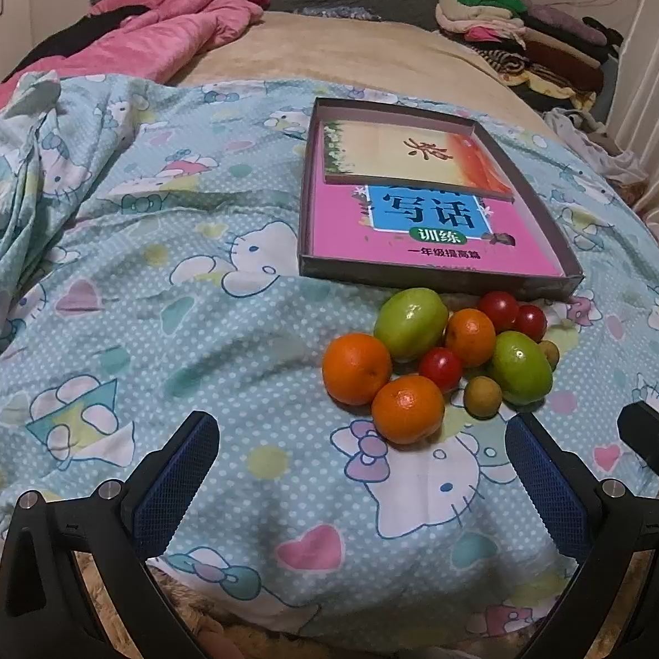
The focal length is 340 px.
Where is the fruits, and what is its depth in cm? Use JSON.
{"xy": [428, 358], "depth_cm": 20.7}
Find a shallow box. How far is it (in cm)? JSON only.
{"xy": [428, 277], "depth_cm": 22.4}
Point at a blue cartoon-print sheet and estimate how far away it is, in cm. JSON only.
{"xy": [161, 336], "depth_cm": 19.0}
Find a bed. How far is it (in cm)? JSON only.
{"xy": [350, 57], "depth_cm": 64.6}
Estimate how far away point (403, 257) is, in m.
0.261
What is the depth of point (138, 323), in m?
0.195
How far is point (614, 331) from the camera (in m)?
0.267
